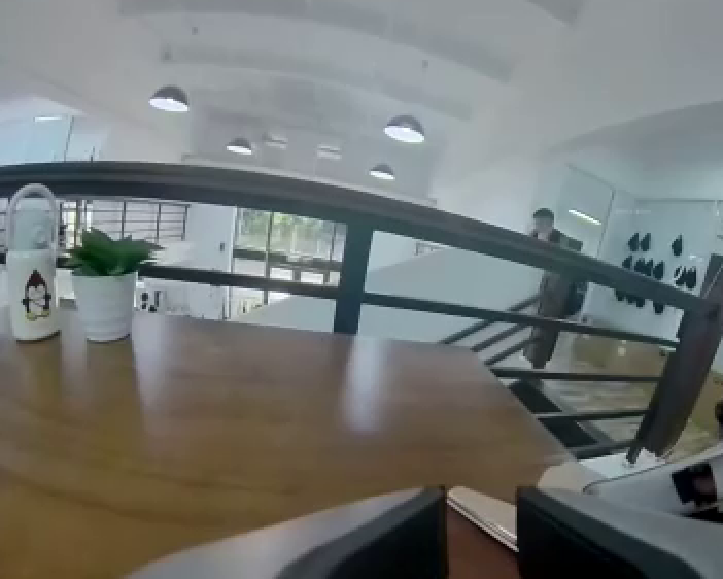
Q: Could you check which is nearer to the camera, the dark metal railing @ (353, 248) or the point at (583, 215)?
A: the dark metal railing @ (353, 248)
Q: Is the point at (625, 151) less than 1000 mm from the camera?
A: no
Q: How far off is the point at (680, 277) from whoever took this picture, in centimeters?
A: 222.5 cm
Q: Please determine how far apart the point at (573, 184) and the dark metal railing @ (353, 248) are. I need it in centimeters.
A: 361.5 cm
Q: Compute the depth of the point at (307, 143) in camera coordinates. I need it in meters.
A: 5.932 m
